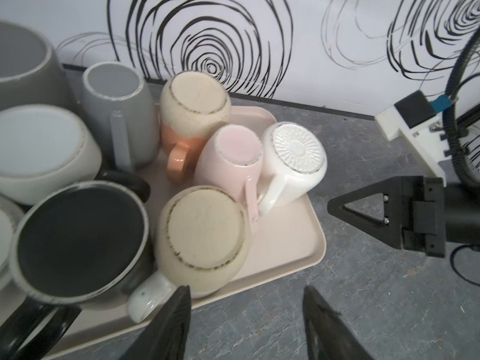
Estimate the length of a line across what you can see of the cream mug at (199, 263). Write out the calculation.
True span ≈ 6.8 cm
Edge pixels: (153, 246), (234, 276)
Apparent span = √((234 - 153)² + (276 - 246)²) = 86 px
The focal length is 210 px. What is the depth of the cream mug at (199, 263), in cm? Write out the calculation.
Depth = focal length · true span / apparent span = 210 · 6.8 / 86 = 16.6 cm
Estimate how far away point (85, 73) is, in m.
0.205
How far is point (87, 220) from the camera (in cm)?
15.2
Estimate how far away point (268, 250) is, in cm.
28.3
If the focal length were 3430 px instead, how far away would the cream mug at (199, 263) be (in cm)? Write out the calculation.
Depth = focal length · true span / apparent span = 3430 · 6.8 / 86 = 271.2 cm
